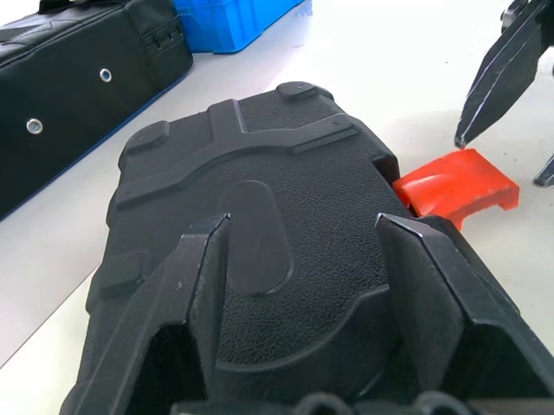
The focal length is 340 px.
Prompt: Pick the nearer of the lid @ [259, 226] and point [239, 67].
Response: lid @ [259, 226]

Prompt: Point [367, 181] further away than point [306, 124]?
Response: No

Prompt: Which is the more faraway one, point [380, 280] or point [261, 194]?
Response: point [261, 194]

Prompt: So how far is the lid @ [259, 226] from point [306, 124]? (Unit: inches) Number only.
Response: 2.9

Prompt: Check whether the distance from the camera to point [124, 69] is below 7 inches.
Response: No

